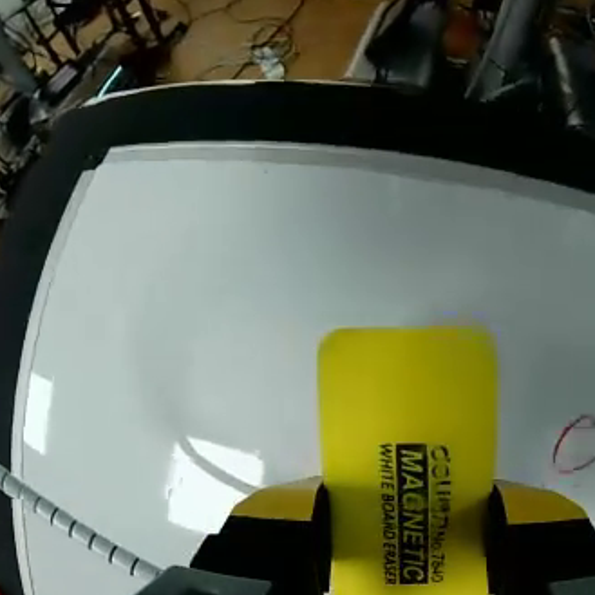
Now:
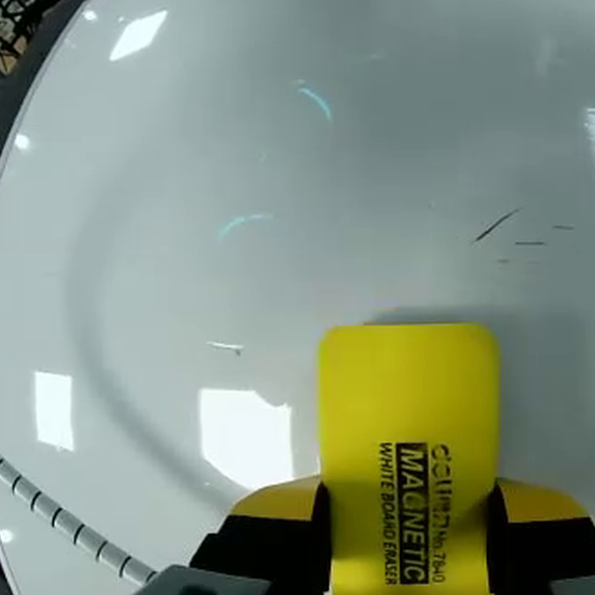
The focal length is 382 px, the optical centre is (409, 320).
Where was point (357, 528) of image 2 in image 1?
moved
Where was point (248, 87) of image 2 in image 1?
hidden
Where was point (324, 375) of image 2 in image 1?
moved
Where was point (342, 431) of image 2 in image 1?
moved
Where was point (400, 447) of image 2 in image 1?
moved
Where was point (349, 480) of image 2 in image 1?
moved
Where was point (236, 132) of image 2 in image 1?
out of view
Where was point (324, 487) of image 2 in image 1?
on the gripper
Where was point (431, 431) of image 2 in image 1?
moved
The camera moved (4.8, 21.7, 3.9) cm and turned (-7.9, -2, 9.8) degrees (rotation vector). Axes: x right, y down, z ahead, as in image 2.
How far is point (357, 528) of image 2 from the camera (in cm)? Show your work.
Match in image 1: it moved, so can't triangulate
Estimated depth ≈ 8.8 cm
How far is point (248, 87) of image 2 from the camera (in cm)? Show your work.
Match in image 1: hidden, so can't triangulate
Estimated depth ≈ 14.0 cm
